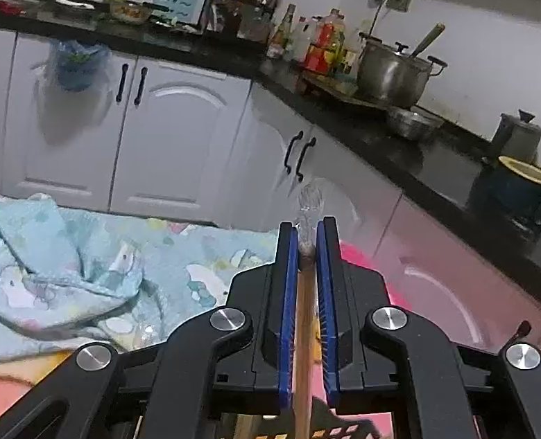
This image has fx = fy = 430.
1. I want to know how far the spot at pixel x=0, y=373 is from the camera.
Roughly 13.3 inches from the viewpoint.
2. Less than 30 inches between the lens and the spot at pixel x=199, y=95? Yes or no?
no
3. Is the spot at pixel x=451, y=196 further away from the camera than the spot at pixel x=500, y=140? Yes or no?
no
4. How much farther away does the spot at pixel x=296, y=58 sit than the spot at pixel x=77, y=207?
Around 12.5 inches, I think.
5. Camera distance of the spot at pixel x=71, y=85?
Approximately 45.2 inches.
